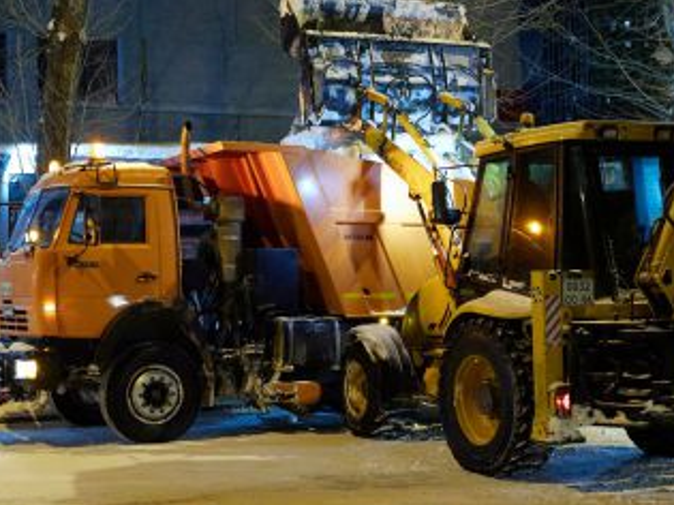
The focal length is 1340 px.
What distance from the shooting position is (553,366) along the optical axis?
35.7 ft

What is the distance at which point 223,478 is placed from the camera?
38.5 feet

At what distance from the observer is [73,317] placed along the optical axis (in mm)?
13914

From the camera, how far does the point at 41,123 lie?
19109 mm

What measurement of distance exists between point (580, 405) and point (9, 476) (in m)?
5.00

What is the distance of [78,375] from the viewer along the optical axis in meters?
14.0

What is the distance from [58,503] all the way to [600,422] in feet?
14.3

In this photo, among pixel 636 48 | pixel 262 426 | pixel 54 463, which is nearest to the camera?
pixel 54 463

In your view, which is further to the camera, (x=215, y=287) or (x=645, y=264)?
(x=215, y=287)

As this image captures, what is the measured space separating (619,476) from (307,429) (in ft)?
15.6

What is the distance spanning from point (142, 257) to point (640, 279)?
5.64 meters

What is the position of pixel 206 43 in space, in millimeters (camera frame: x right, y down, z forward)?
(-2928, -4680, 29810)

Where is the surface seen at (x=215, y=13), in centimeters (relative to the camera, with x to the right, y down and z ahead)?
(-275, -538, 2996)

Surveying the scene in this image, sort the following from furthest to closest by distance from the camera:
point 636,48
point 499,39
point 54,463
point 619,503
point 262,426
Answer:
point 636,48
point 499,39
point 262,426
point 54,463
point 619,503

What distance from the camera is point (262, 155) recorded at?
1484cm

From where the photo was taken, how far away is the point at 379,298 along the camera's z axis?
14995 millimetres

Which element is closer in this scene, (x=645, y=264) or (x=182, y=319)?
(x=645, y=264)

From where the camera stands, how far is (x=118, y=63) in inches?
1144

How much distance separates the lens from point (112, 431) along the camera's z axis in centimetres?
1483

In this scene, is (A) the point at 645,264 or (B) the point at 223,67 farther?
(B) the point at 223,67

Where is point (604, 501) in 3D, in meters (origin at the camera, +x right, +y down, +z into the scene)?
(2.05, 1.91, 10.39)

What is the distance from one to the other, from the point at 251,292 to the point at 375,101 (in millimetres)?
2709

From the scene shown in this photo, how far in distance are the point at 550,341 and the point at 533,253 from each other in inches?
45.8
